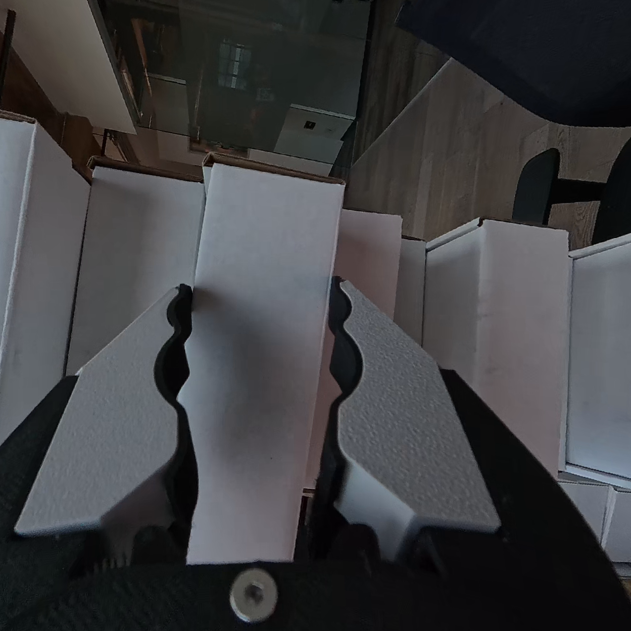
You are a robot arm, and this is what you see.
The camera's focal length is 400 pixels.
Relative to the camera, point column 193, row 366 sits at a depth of 0.14 meters.
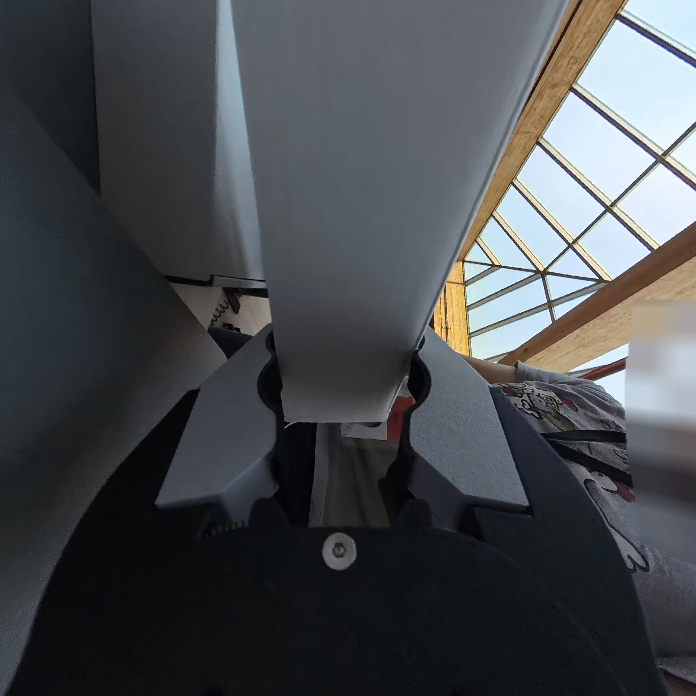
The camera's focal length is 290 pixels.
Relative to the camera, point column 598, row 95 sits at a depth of 4.73 meters.
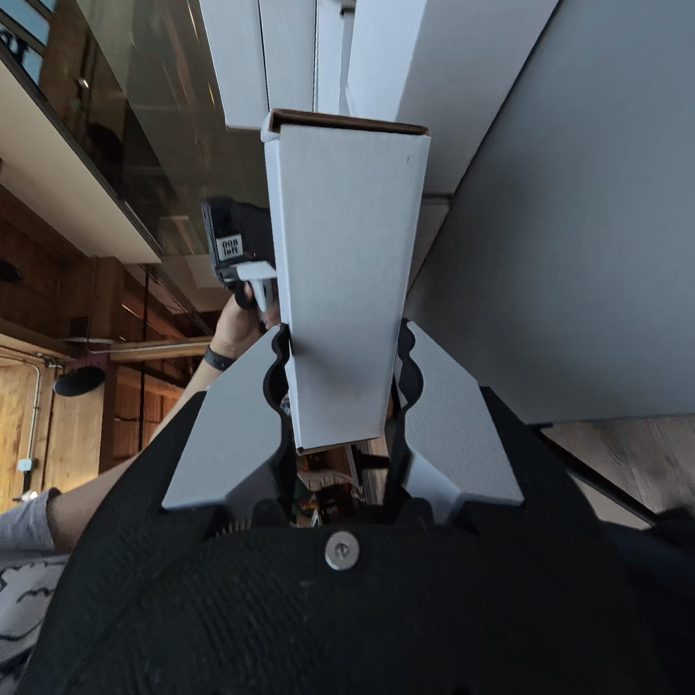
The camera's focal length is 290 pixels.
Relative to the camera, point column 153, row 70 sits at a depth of 1.98 meters.
